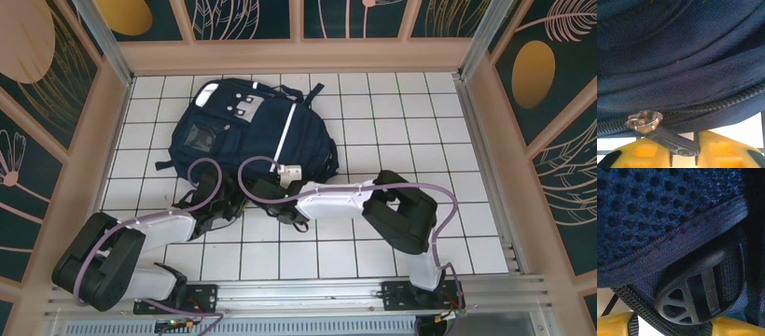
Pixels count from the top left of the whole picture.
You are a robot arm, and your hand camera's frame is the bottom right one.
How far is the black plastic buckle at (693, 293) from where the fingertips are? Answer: About 3.3 centimeters.
